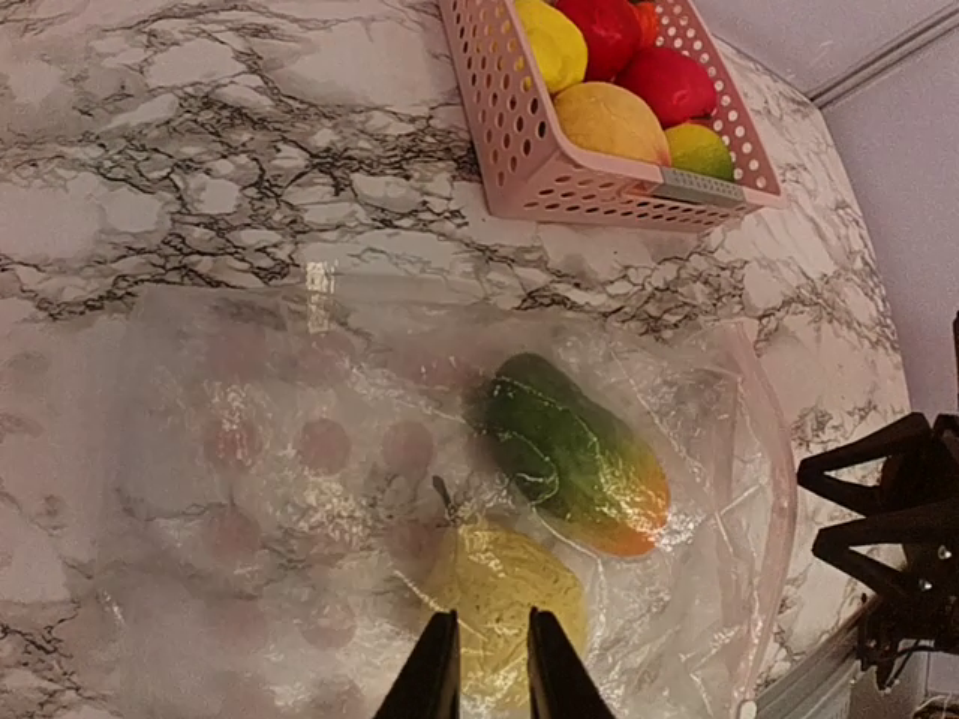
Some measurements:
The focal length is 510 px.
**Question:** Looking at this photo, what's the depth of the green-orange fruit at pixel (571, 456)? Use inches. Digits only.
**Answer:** 8.7

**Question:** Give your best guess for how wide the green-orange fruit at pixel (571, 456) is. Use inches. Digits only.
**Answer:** 2.2

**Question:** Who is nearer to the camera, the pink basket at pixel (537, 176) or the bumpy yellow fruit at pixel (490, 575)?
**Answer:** bumpy yellow fruit

